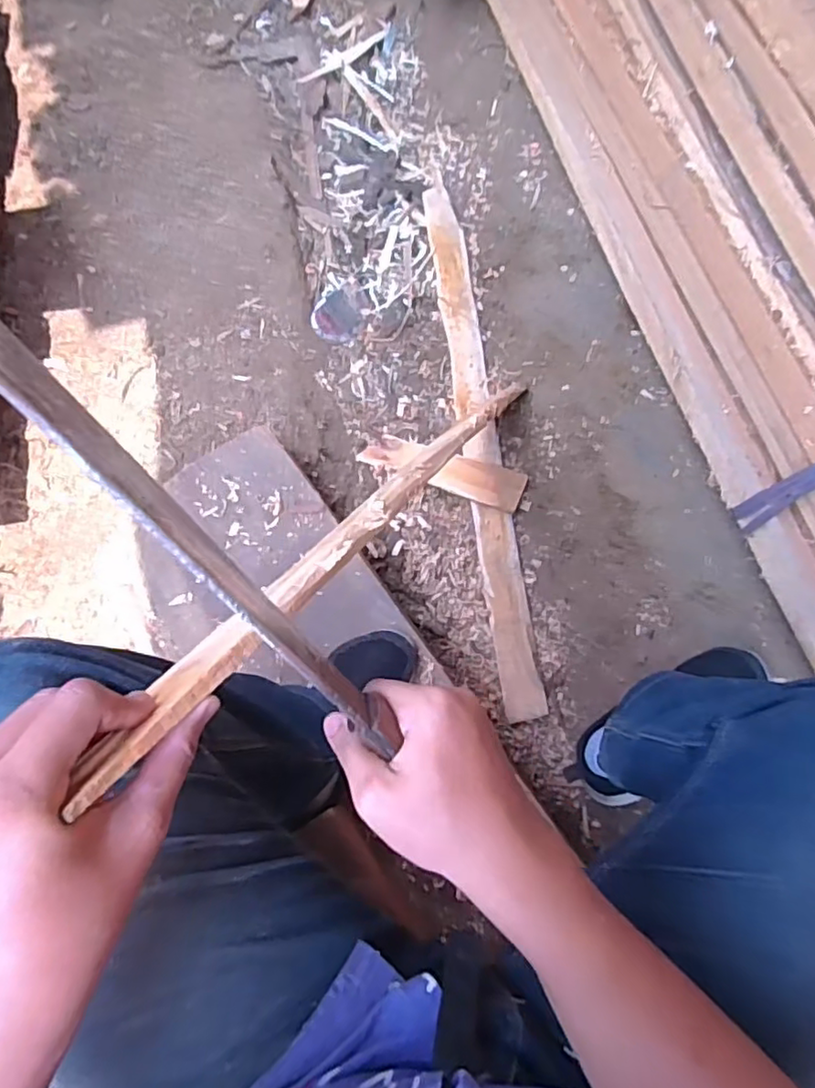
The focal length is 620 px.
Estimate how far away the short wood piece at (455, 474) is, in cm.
96.1
